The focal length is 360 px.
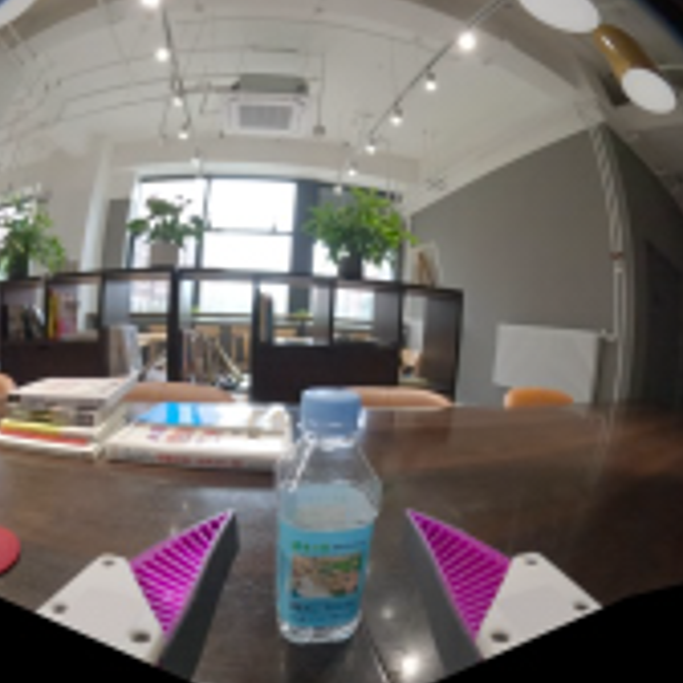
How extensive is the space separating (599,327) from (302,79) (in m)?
3.70

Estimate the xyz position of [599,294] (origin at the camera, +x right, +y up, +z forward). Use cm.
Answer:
(232.1, 48.4, 252.3)

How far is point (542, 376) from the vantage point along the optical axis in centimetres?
319.7

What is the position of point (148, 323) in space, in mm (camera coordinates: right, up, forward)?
(-3426, 398, 5699)

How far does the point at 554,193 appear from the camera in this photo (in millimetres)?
2988

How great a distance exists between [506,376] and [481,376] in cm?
56.9

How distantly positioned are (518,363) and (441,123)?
3.56 m

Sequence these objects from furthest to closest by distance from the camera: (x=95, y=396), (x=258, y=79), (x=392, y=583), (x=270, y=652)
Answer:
1. (x=258, y=79)
2. (x=95, y=396)
3. (x=392, y=583)
4. (x=270, y=652)

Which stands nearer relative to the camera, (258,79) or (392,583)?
(392,583)

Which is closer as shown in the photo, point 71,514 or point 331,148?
point 71,514

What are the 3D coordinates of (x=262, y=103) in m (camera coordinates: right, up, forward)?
(-0.736, 2.451, 2.943)

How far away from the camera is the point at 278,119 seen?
3280 millimetres

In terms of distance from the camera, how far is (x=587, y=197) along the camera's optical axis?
253.7 cm

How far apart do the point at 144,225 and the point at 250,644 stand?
2.00m

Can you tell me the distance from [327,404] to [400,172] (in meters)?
6.72

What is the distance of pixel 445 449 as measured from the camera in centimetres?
60.3

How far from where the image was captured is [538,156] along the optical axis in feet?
10.28

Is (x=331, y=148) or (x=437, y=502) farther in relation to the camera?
(x=331, y=148)

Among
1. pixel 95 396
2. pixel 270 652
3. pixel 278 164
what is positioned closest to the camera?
pixel 270 652

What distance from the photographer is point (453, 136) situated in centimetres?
464.0

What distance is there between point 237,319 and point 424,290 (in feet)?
15.72

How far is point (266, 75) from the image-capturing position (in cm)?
282.8

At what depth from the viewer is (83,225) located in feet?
15.06
